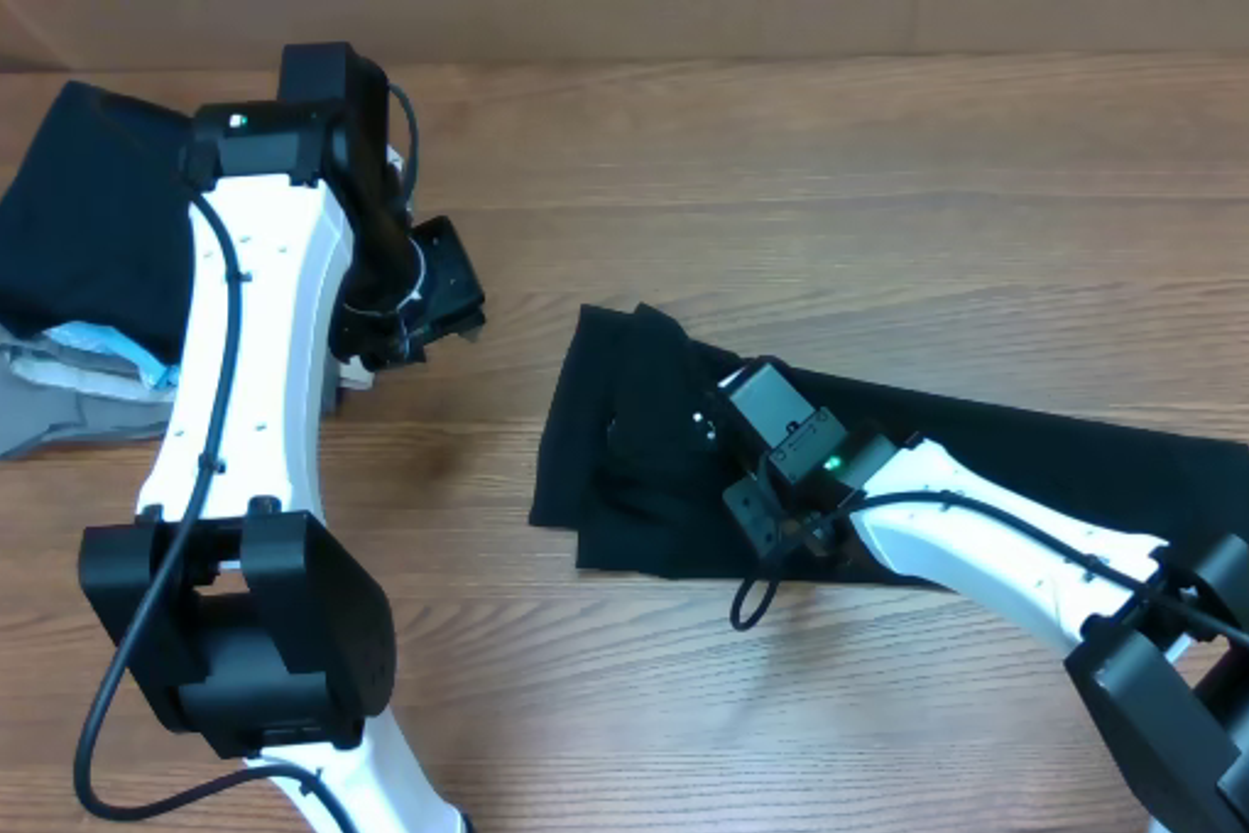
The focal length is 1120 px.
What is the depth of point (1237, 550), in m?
0.470
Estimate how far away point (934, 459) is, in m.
0.609
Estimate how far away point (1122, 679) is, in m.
0.451
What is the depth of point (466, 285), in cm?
71.7
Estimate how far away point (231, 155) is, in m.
0.538
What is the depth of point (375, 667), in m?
0.513
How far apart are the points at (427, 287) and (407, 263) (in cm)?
3.3
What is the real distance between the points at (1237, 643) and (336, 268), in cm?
46.6
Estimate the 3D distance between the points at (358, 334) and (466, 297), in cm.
7.3
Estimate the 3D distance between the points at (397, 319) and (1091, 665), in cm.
47.0
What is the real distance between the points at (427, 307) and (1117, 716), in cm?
48.3
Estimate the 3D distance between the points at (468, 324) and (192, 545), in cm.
29.8
